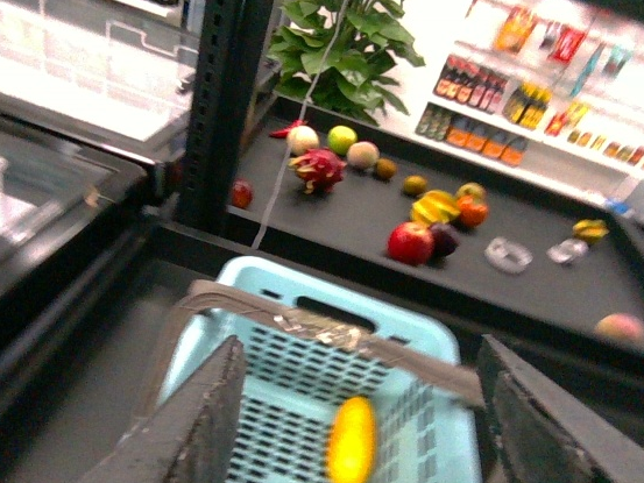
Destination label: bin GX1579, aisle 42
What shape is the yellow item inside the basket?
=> Long and rounded
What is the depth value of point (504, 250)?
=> Depth: 120.8 cm.
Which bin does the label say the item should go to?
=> GX1579
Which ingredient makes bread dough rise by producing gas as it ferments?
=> Yeast
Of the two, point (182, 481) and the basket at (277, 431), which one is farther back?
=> It's the basket at (277, 431).
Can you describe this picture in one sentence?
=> A gripper is held over a light blue basket with a yellow item inside, with assorted fruit on a dark surface behind it and a leafy plant and shelves of colourful products in the background.
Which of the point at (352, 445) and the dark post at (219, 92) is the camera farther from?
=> Farther: the dark post
